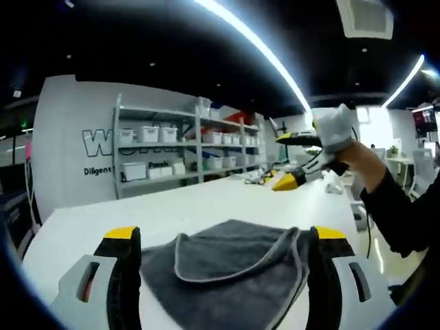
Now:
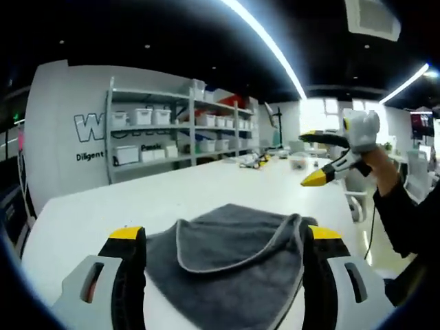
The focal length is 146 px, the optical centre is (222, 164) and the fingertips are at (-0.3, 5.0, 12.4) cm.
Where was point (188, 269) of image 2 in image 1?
[183, 278]
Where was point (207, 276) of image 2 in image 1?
[202, 286]
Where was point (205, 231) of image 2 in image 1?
[205, 245]
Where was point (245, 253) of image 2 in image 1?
[241, 265]
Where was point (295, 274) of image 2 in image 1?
[290, 287]
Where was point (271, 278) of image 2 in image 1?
[265, 291]
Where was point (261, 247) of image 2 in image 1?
[257, 259]
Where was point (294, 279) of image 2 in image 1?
[289, 292]
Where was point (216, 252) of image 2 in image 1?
[212, 264]
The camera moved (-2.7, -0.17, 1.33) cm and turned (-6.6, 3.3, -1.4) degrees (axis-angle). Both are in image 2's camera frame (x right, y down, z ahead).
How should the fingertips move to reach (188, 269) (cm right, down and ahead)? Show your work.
Same point in image 1: (183, 278)
Lens distortion: too large to triangulate
Estimated depth: about 20.0 cm
Right of the camera: about -6.0 cm
Down from the camera: about 18.1 cm
From the fingertips = (right, down, depth) - fingertips = (-6.0, 18.1, 20.0) - (-0.3, 5.0, 12.4) = (-5.7, 13.1, 7.6) cm
Would the fingertips close on that exact spot? no
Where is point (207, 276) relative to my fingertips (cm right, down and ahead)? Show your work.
Same point in image 1: (202, 286)
Lens distortion: too large to triangulate
Estimated depth: about 19.5 cm
Right of the camera: about -2.5 cm
Down from the camera: about 19.2 cm
From the fingertips = (right, down, depth) - fingertips = (-2.5, 19.2, 19.5) - (-0.3, 5.0, 12.4) = (-2.2, 14.2, 7.1) cm
Would the fingertips close on that exact spot? no
